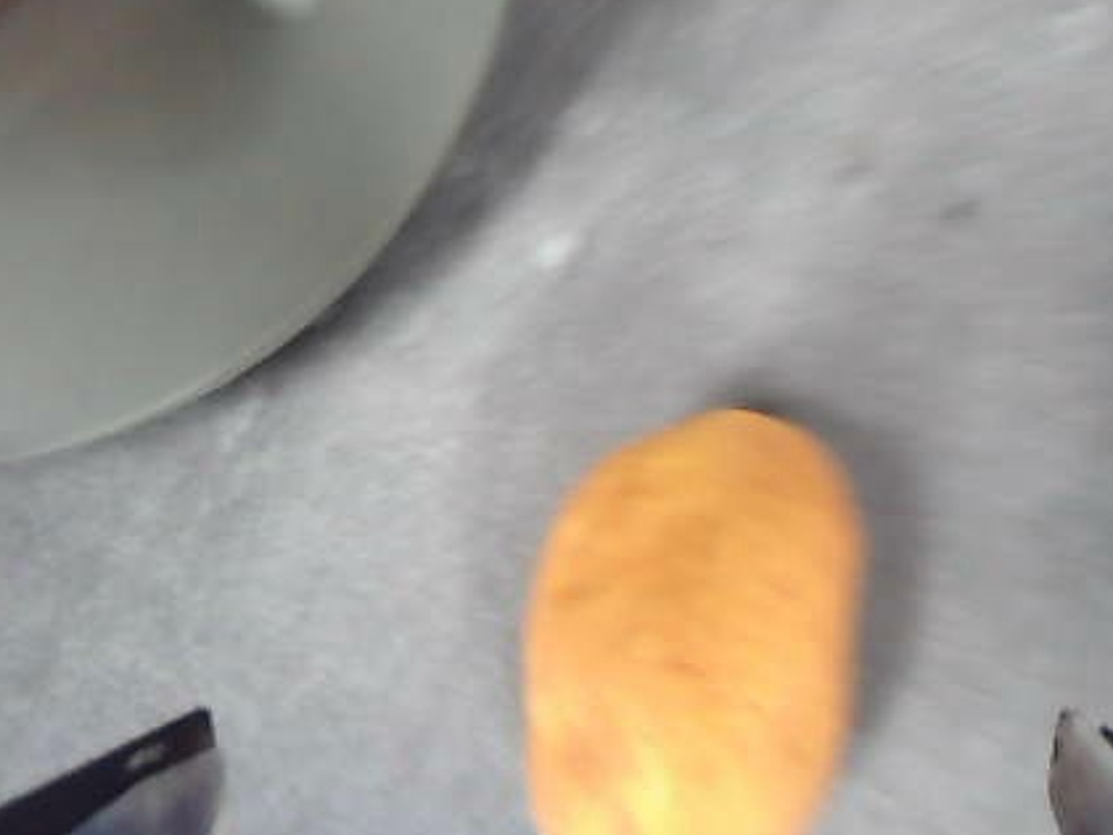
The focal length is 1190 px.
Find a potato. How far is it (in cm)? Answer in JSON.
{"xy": [693, 664], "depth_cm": 20.3}
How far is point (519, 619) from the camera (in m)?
0.26
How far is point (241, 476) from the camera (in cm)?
26.8
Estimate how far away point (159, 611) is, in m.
0.27
